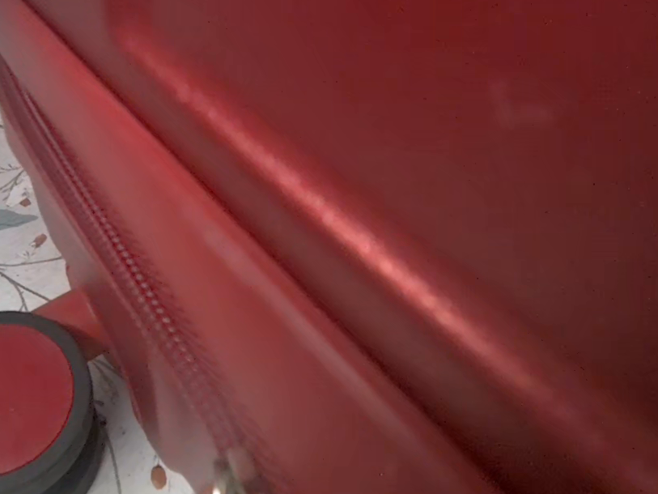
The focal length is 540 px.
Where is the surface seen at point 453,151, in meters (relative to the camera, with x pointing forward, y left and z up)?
(0.052, -0.010, 0.007)

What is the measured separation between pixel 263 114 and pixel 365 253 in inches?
0.74

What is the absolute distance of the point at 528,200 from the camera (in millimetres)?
50

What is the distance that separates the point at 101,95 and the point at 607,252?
0.244 feet

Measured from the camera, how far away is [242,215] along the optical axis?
0.231 ft

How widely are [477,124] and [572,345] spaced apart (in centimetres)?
1.9

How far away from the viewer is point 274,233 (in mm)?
67

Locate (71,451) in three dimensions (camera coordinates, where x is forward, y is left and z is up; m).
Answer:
(0.135, 0.071, -0.053)

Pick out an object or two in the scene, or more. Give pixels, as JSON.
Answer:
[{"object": "dark red zipper track", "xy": [149, 313]}]

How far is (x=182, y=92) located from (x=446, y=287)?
3.9 centimetres

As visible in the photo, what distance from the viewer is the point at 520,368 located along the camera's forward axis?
55 millimetres

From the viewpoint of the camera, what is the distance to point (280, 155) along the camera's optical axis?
6.3 cm

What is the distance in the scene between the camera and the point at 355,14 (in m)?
0.053

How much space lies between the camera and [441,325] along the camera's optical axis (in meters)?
0.057

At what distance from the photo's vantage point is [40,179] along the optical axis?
0.133m
